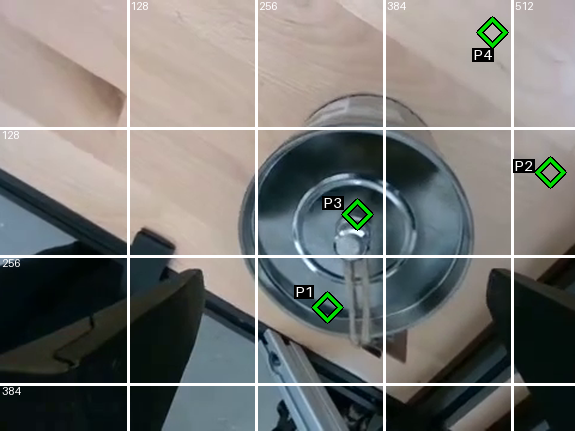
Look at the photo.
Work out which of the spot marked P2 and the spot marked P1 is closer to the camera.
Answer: The spot marked P1.
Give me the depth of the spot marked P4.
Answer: 16.6cm.
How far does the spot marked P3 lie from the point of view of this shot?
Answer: 11.8cm.
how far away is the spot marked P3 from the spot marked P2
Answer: 12.8cm.
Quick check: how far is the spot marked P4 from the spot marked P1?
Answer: 14.1cm.
